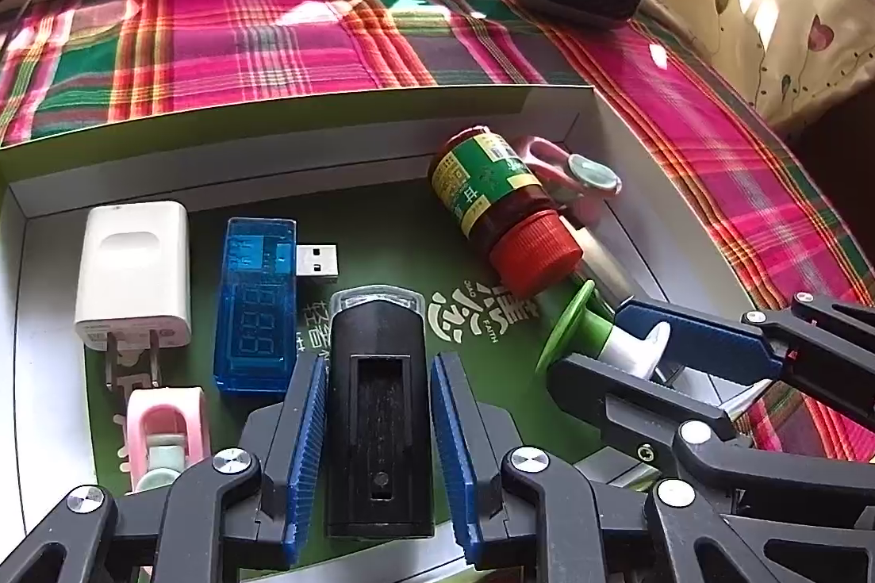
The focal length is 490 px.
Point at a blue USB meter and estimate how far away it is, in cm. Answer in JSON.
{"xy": [253, 305], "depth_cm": 12.9}
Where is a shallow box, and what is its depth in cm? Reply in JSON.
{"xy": [3, 258], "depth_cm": 12.3}
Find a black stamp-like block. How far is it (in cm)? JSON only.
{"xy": [376, 416], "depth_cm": 10.5}
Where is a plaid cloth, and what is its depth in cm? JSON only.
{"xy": [249, 4], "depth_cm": 26.7}
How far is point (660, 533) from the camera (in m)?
0.056
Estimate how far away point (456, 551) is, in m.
0.109
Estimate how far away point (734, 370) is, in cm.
11.4
